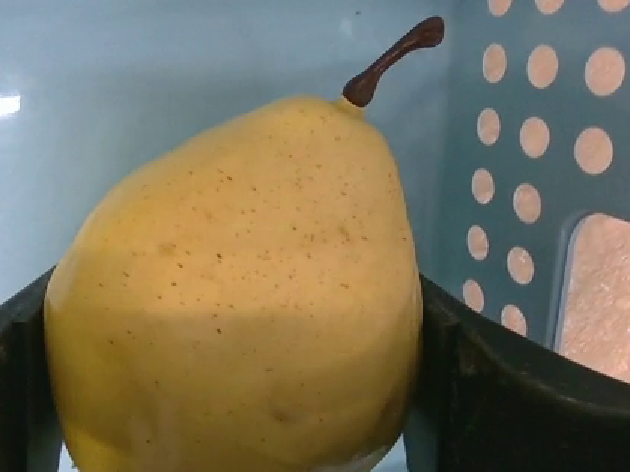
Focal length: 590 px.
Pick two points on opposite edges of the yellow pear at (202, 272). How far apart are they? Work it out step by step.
Physical size ≈ 6.7 cm
Edges: (58, 263), (420, 287)
Apparent size = √((420 − 58)² + (287 − 263)²) = 363 px
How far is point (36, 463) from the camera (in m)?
0.105
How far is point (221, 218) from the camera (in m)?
0.101
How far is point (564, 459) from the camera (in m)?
0.064
